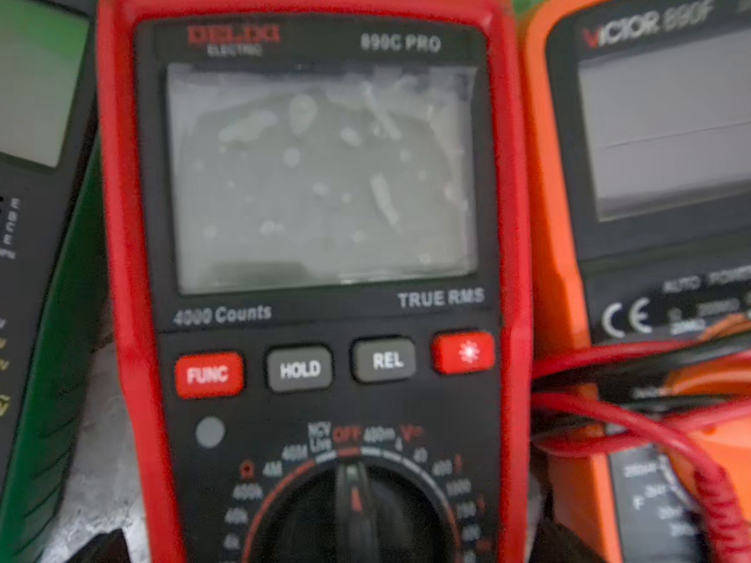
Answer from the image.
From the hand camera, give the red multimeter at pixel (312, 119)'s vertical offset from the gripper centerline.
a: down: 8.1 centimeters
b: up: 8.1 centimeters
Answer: b
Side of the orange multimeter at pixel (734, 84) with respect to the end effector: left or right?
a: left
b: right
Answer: b
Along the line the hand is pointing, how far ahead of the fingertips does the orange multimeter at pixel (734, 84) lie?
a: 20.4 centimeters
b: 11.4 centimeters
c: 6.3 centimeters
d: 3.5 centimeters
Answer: d
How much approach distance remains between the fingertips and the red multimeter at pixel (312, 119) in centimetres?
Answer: 1.8 centimeters
